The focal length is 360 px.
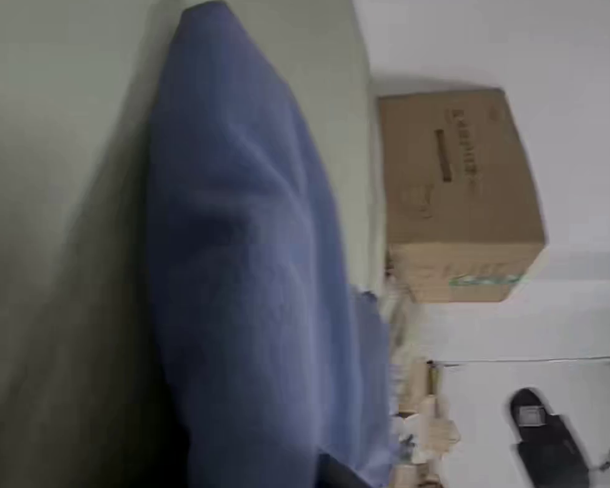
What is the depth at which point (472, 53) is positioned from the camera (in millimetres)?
1015

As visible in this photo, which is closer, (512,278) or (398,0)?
(398,0)

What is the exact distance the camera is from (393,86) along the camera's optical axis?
1.20 m

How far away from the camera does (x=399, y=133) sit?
1150 millimetres

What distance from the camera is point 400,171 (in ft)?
3.56

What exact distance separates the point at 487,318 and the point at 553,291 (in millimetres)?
718

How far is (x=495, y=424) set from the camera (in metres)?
2.66

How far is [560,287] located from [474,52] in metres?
2.27

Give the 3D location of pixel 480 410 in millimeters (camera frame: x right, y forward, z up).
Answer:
(1646, 2759, -1429)

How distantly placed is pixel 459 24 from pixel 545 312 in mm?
2912

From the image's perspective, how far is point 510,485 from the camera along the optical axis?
2338mm

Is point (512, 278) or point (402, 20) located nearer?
point (402, 20)

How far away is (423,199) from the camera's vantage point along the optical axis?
1027 mm

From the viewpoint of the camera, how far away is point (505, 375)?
9.369 feet

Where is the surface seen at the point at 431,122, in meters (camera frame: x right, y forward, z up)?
(0.438, 1.143, 0.419)

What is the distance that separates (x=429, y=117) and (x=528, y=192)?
416 mm

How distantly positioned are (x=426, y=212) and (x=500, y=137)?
1.326ft

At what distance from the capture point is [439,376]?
9.757 ft

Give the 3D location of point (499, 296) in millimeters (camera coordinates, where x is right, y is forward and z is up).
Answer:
(763, 1263, -182)

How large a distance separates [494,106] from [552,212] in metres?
0.93
